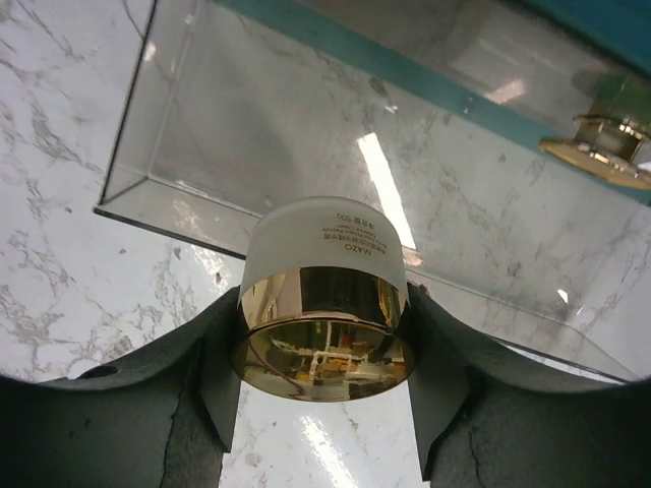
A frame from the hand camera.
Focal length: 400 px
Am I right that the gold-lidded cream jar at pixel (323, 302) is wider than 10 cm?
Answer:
No.
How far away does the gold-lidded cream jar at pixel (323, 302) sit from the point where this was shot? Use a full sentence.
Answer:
Along the camera's viewing axis, the gold-lidded cream jar at pixel (323, 302) is 10.4 cm out.
